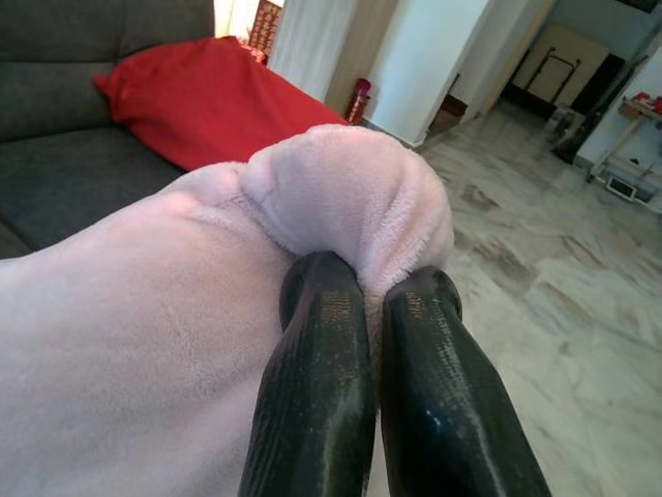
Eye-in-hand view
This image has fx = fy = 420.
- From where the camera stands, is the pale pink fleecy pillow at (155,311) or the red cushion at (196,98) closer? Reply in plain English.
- Of the pale pink fleecy pillow at (155,311) and the red cushion at (196,98), nearest the camera position is the pale pink fleecy pillow.
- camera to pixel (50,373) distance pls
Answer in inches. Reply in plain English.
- In camera coordinates, pixel (50,373) has a depth of 3.3 in.
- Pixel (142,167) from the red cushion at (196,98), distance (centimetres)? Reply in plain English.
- The real-world distance between pixel (142,167) and the red cushion at (196,98) is approximately 17.8 cm.
